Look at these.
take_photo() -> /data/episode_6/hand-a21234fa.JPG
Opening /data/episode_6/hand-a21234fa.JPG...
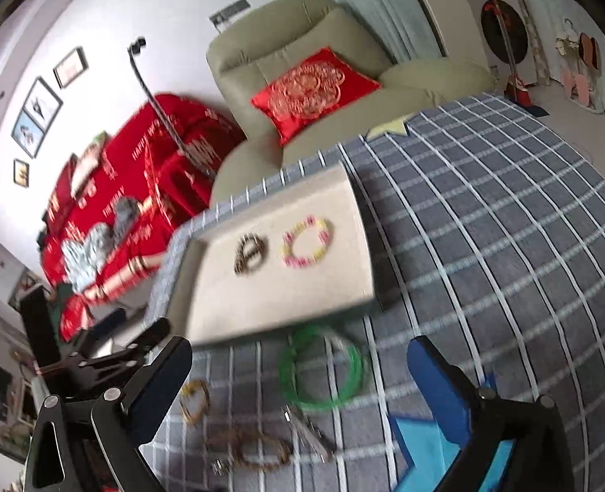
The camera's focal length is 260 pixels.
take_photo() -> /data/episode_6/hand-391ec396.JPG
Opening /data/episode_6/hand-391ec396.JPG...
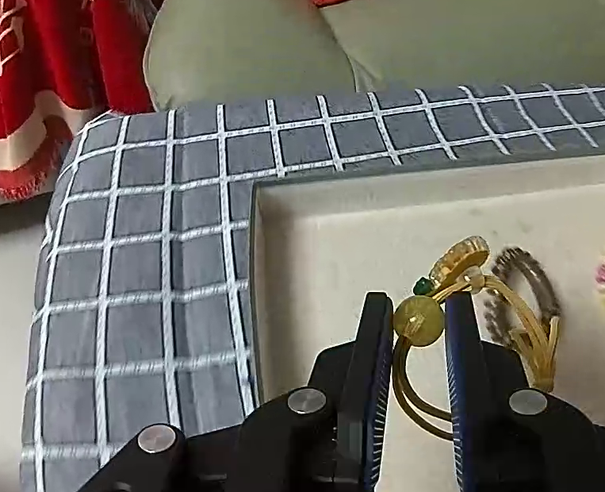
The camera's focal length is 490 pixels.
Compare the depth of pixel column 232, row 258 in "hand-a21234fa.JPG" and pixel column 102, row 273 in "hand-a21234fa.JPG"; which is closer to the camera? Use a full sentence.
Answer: For pixel column 232, row 258 in "hand-a21234fa.JPG" versus pixel column 102, row 273 in "hand-a21234fa.JPG", closer to the camera is pixel column 232, row 258 in "hand-a21234fa.JPG".
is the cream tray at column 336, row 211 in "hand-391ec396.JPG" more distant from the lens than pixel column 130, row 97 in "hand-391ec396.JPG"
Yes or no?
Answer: No
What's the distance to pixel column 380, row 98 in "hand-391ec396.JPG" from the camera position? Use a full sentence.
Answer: The distance from the camera to pixel column 380, row 98 in "hand-391ec396.JPG" is 0.362m.
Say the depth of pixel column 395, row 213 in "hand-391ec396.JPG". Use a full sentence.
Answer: The distance between the camera and pixel column 395, row 213 in "hand-391ec396.JPG" comes out to 0.289m.
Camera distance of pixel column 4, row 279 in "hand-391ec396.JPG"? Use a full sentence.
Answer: The distance between the camera and pixel column 4, row 279 in "hand-391ec396.JPG" comes out to 0.950m.
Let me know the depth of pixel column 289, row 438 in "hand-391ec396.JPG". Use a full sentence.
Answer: The estimated depth of pixel column 289, row 438 in "hand-391ec396.JPG" from the camera is 0.077m.
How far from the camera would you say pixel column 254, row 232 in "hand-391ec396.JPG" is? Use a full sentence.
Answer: The range from the camera to pixel column 254, row 232 in "hand-391ec396.JPG" is 0.255m.
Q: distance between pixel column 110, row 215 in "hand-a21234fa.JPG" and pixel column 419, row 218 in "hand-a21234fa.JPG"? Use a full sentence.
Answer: The distance from pixel column 110, row 215 in "hand-a21234fa.JPG" to pixel column 419, row 218 in "hand-a21234fa.JPG" is 1.944m.
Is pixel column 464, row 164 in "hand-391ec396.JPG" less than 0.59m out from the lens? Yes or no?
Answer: Yes
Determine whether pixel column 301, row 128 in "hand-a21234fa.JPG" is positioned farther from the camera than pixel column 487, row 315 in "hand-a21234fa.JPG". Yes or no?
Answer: Yes
